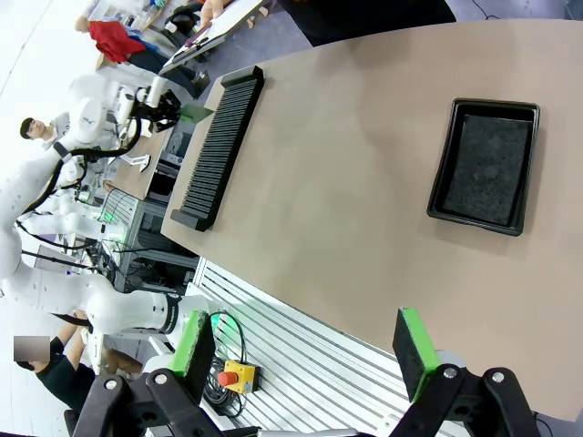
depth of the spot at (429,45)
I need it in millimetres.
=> Approx. 513 millimetres.
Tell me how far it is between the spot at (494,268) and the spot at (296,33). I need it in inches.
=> Approx. 106.2 inches.
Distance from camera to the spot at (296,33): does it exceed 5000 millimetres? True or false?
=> False.
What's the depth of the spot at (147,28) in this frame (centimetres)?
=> Approx. 335.2 centimetres.
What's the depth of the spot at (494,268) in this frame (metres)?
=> Approx. 0.368 metres.
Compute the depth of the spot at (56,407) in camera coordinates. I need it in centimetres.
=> Approx. 246.8 centimetres.
